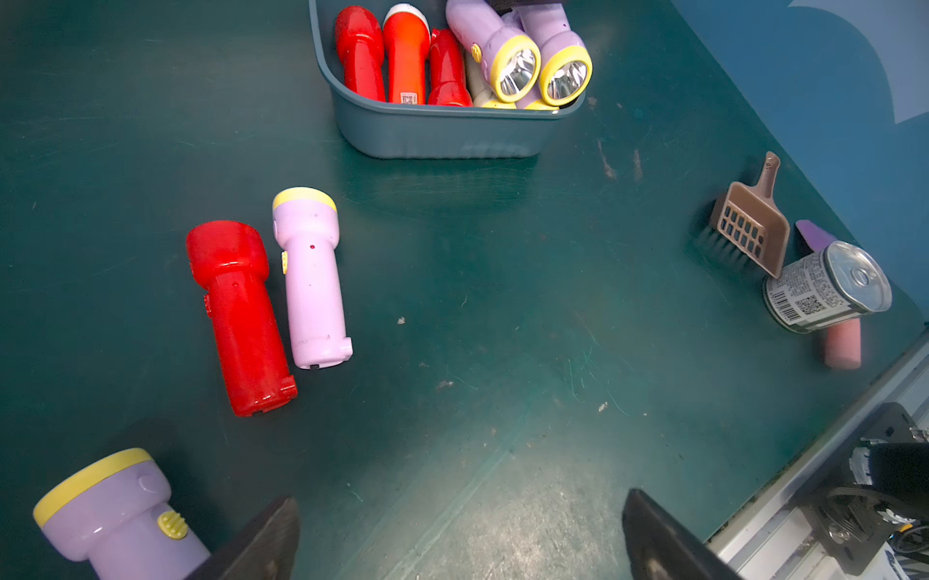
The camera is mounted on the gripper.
Prompt: What is the longest measurement of the red flashlight at (227,254)? I need it in inches. Just the number.
Response: 4.7

